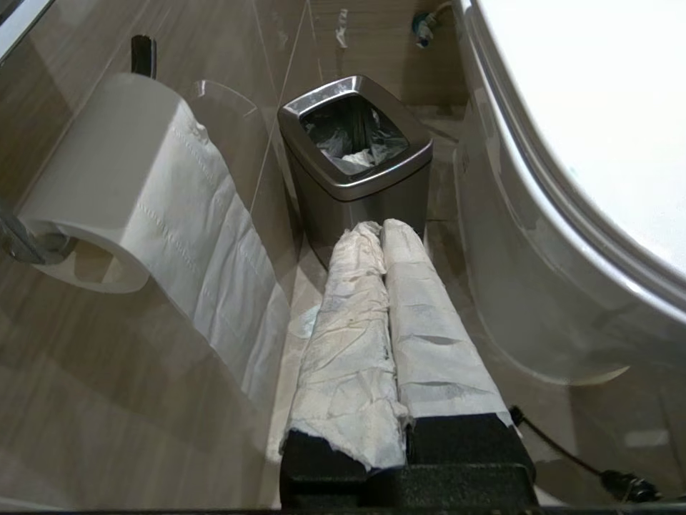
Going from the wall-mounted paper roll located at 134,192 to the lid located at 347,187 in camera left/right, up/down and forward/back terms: 118 mm to the right, 72 mm up and 413 mm forward.
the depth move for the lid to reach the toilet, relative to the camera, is closer
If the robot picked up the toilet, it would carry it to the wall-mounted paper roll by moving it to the left in the frame.
